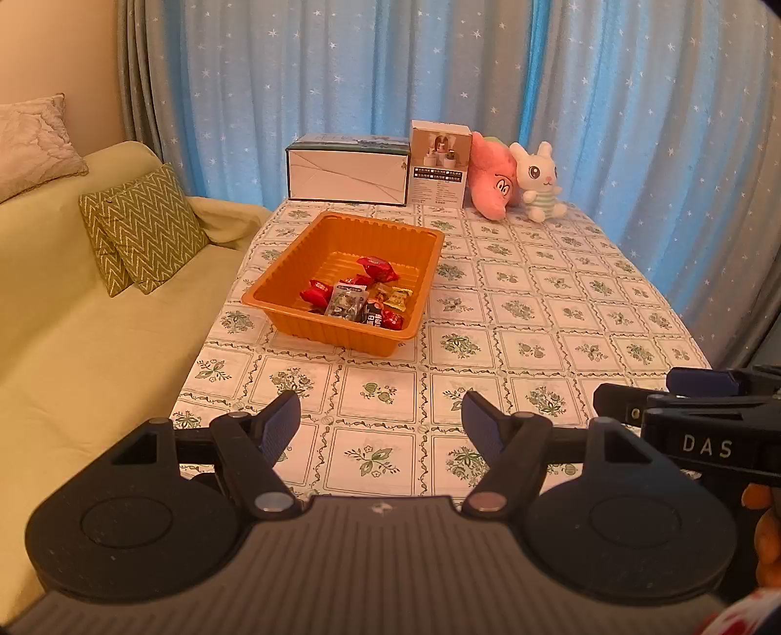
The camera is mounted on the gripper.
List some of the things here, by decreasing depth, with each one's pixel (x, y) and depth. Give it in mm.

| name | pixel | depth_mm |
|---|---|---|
| beige pillow | [151, 224] | 1043 |
| beige pillow | [116, 278] | 1004 |
| pink plush toy | [492, 181] | 773 |
| white cardboard box | [321, 167] | 754 |
| brown product box | [440, 152] | 740 |
| white bunny plush | [537, 175] | 730 |
| orange plastic basket | [328, 251] | 613 |
| red snack packet | [379, 269] | 534 |
| yellow snack packet | [398, 298] | 518 |
| red snack packet | [319, 294] | 487 |
| clear snack packet | [347, 302] | 467 |
| red snack packet | [392, 320] | 467 |

